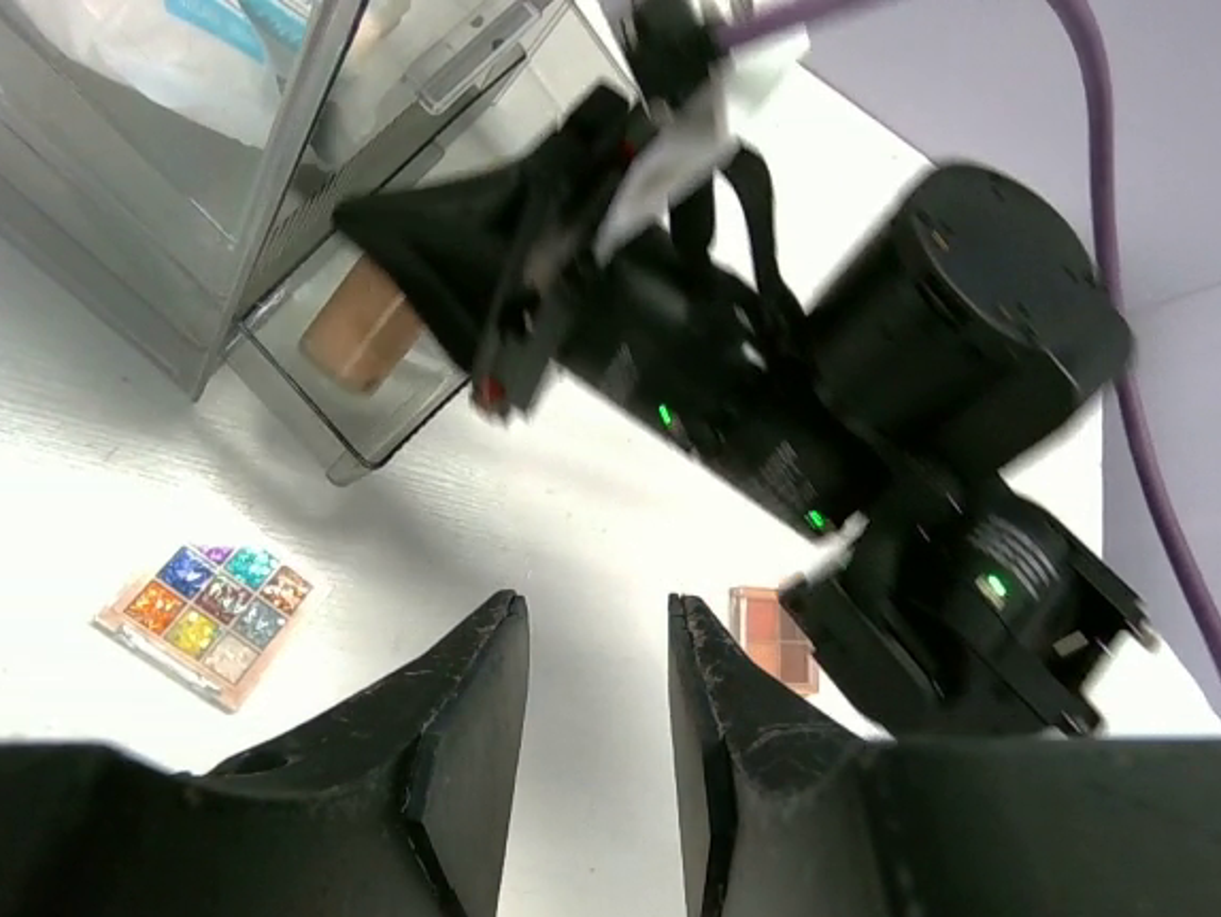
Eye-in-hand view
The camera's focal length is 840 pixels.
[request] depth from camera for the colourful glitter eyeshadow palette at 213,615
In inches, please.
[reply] Approximately 14.7 in.
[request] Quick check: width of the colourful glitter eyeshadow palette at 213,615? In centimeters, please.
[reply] Approximately 6.2 cm.
